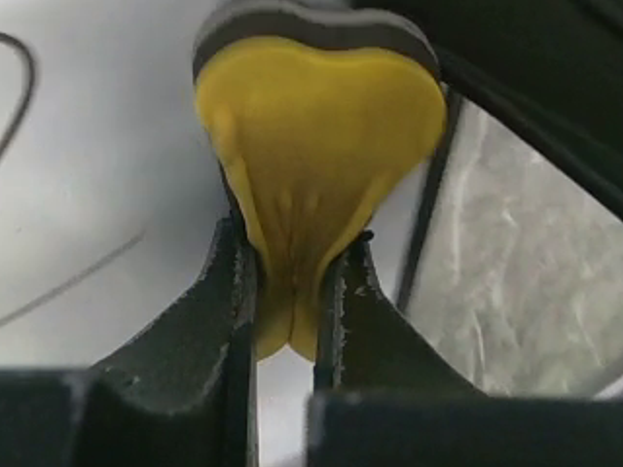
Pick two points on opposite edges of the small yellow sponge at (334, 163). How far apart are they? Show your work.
Real size ≈ 3.3 cm
Edges: (229, 189), (441, 138)
Apparent size = √((441 - 229)² + (189 - 138)²) = 218 px
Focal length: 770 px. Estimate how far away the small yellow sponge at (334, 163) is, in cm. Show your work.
Depth = focal length · real size / apparent size = 770 · 3.3 / 218 = 11.7 cm
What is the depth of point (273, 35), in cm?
10.9
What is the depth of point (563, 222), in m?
0.34
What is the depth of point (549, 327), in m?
0.34
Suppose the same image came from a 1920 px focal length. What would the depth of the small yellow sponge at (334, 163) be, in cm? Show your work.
Depth = focal length · real size / apparent size = 1920 · 3.3 / 218 = 29.1 cm
